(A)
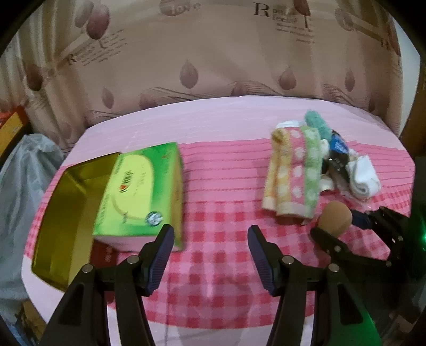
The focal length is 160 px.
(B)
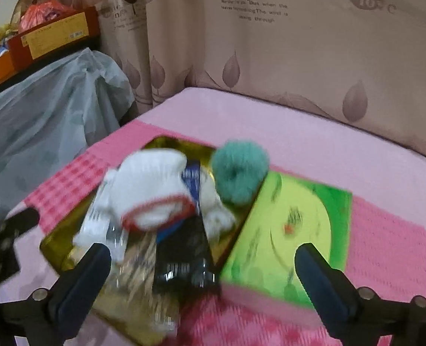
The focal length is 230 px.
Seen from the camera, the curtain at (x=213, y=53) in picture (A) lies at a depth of 32 cm.
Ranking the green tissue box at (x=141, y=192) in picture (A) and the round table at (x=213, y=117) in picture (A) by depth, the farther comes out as the round table.
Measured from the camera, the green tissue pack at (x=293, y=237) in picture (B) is 17 cm away.
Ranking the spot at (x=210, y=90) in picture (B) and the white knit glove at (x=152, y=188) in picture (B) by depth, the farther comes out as the spot at (x=210, y=90) in picture (B).
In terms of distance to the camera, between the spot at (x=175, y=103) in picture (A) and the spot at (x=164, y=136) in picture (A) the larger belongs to the spot at (x=175, y=103) in picture (A).
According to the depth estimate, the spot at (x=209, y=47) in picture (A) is 31 cm from the camera.
